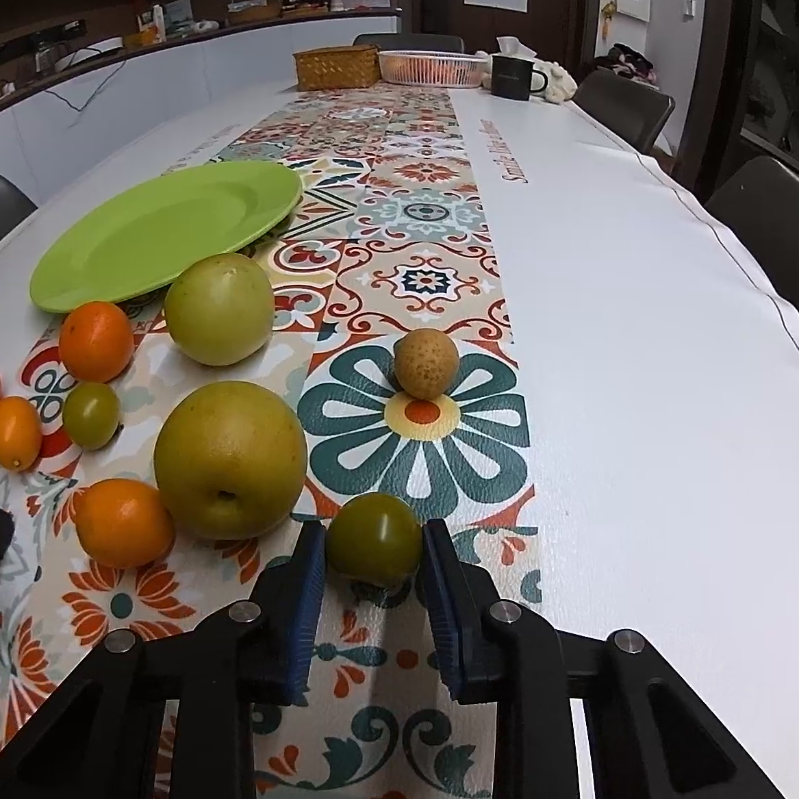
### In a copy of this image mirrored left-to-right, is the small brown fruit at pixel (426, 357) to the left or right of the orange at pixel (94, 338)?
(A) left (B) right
(A)

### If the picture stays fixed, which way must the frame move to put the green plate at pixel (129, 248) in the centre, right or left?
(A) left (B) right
(A)

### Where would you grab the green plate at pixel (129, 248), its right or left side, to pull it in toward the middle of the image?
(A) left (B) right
(B)

